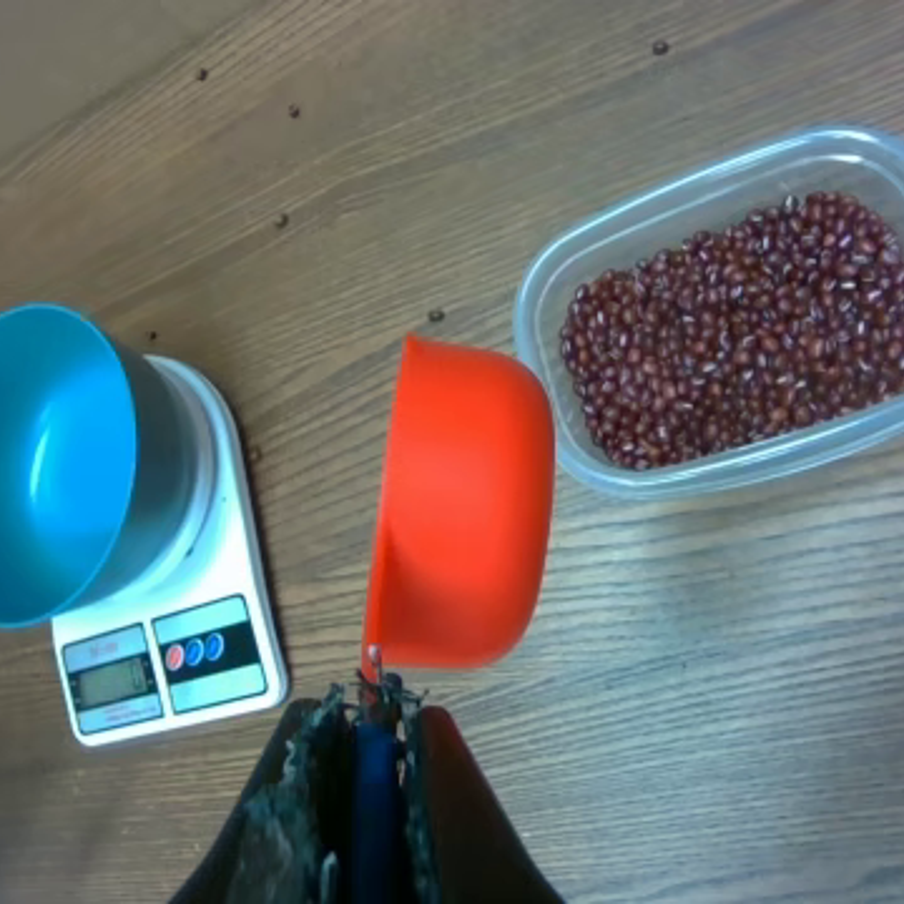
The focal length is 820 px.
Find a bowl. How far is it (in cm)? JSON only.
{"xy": [839, 159], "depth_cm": 30.0}
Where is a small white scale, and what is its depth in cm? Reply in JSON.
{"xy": [169, 661], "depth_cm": 46.0}
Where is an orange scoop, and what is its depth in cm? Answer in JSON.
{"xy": [448, 606], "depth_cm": 10.9}
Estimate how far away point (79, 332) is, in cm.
43.0
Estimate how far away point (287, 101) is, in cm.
50.4
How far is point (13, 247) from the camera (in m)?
0.602
